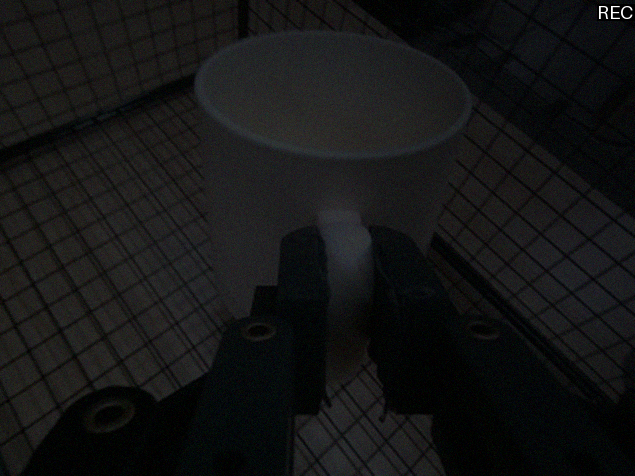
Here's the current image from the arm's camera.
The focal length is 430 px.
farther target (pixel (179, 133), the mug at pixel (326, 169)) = Pixel (179, 133).
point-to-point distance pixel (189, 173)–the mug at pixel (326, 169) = 0.155 metres.
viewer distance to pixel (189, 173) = 0.227 metres.
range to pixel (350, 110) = 0.169 metres.
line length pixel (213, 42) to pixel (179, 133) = 0.088 metres.
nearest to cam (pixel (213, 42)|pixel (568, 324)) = Pixel (568, 324).
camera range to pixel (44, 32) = 0.269 metres.
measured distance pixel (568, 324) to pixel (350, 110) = 0.151 metres.
